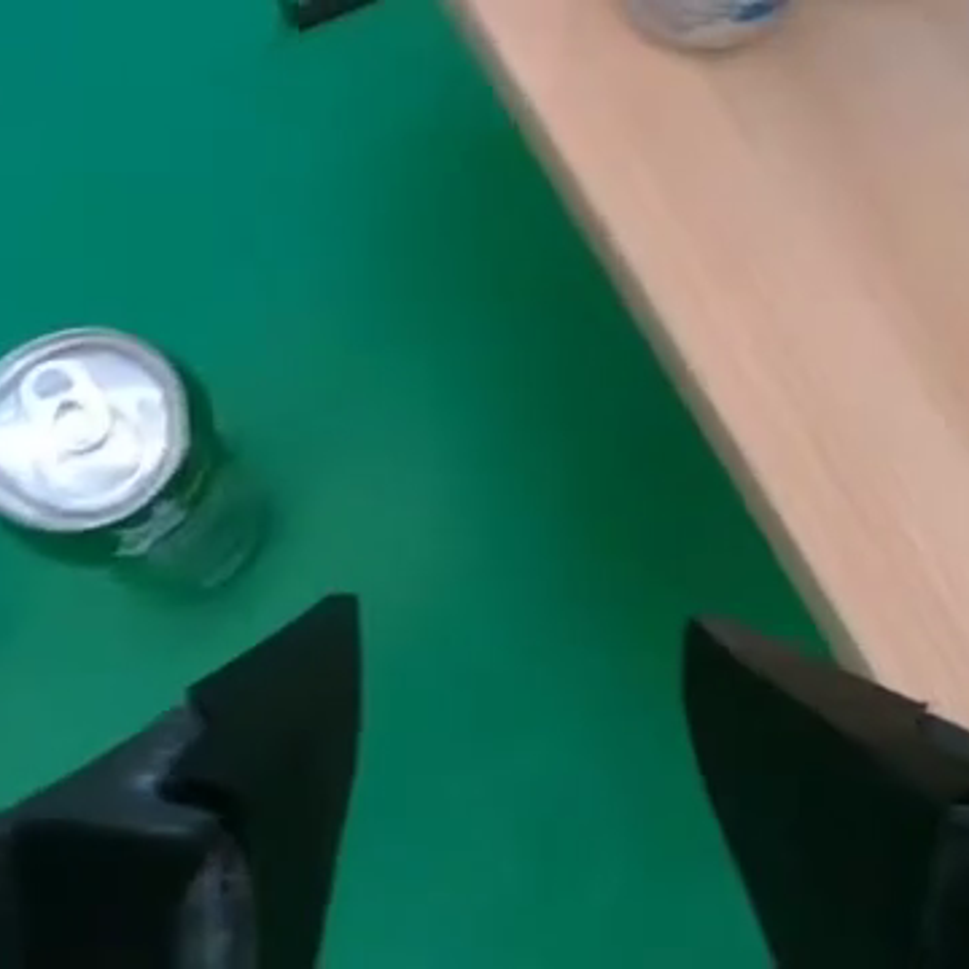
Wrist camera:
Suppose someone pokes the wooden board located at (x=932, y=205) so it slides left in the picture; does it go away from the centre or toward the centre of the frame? toward the centre
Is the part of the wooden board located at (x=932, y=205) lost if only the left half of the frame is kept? yes
